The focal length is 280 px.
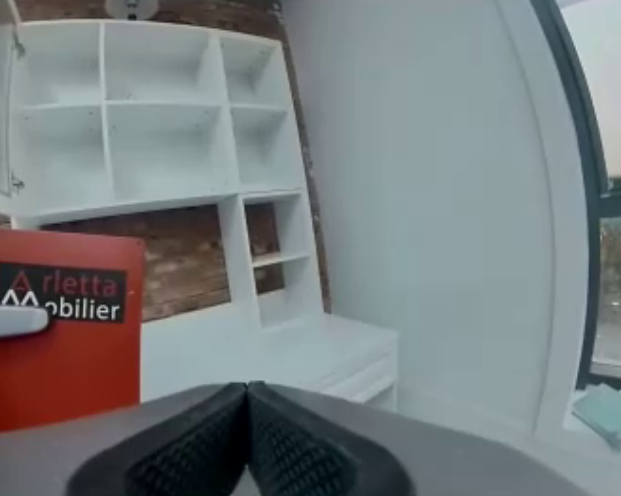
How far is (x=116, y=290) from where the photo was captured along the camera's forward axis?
24.9 cm

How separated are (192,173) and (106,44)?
0.615m

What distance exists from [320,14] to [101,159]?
1.289 m

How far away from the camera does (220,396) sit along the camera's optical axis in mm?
92

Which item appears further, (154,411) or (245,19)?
(245,19)

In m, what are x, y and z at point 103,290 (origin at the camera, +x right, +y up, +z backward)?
(-0.209, -0.044, -0.241)

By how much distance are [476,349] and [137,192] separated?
4.583ft

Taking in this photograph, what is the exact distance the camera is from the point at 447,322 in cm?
108.4

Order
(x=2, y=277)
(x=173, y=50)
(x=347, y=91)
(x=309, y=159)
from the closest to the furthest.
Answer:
(x=2, y=277) < (x=173, y=50) < (x=347, y=91) < (x=309, y=159)

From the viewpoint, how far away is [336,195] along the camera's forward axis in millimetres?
1455

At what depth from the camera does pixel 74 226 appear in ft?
2.760

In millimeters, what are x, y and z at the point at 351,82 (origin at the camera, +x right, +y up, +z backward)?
(210, 761, -1240)

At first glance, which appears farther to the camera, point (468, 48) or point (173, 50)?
point (173, 50)

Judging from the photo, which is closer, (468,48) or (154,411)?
(154,411)

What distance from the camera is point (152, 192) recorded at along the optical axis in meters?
0.976

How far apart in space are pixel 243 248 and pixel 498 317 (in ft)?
3.005

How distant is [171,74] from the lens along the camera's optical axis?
3.360ft

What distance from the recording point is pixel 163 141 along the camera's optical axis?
3.288 ft

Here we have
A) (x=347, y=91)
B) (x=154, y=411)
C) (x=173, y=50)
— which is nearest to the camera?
(x=154, y=411)

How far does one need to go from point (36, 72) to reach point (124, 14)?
1.430 ft

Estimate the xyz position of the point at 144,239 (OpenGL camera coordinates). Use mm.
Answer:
(-653, 35, -1011)

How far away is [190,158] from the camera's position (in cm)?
107.1

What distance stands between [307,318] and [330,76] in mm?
1151
